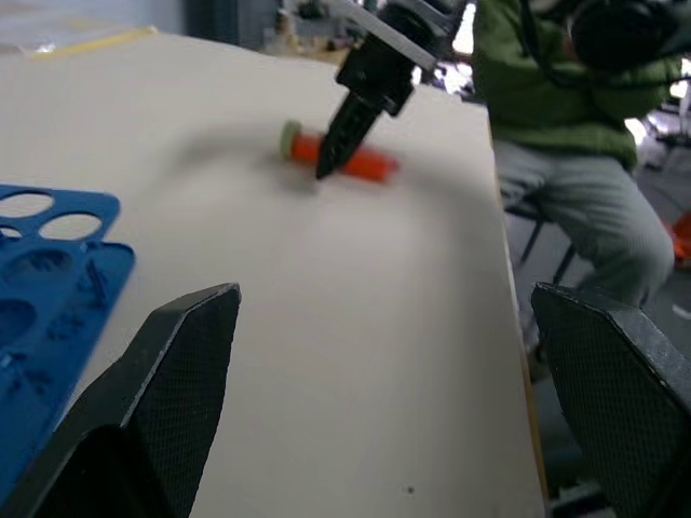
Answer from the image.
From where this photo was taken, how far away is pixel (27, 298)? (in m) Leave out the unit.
0.177

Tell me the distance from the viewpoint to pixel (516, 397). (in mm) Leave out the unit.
229

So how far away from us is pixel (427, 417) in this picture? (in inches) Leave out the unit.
8.3

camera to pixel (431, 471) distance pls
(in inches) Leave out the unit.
7.5

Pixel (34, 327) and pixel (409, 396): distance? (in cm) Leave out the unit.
17.1

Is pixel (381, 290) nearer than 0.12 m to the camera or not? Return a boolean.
false

